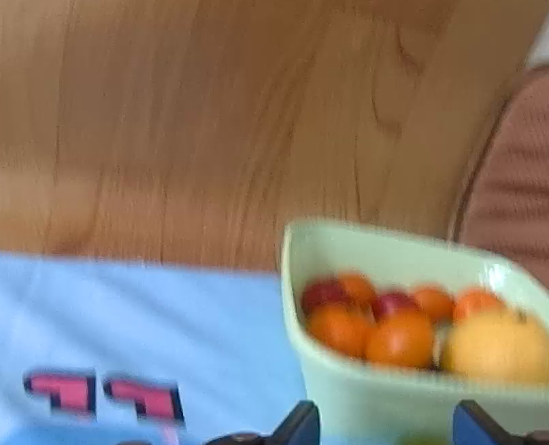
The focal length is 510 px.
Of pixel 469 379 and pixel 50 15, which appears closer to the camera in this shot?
pixel 469 379

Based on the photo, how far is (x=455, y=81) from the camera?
1.290ft

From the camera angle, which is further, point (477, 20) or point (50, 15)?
point (477, 20)

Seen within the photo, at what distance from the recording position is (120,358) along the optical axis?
252 mm

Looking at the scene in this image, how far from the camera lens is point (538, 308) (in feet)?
0.99

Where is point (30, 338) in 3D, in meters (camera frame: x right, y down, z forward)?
(-0.136, 0.056, 0.249)

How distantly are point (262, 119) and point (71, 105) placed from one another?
0.483 feet

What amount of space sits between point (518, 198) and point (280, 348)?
0.29 m

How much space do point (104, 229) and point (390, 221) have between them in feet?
0.81

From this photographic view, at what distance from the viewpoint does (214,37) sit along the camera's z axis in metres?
0.34

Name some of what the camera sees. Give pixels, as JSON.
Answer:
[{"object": "pale green bowl", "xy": [450, 393]}]

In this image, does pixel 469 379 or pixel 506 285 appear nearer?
pixel 469 379

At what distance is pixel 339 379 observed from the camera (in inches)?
7.67

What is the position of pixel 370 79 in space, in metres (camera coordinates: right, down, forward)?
(0.070, -0.113, 0.383)

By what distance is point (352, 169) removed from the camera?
0.42 metres

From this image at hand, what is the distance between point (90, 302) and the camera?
11.52 inches

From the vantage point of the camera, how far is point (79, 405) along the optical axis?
213mm

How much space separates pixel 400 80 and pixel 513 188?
0.15 metres
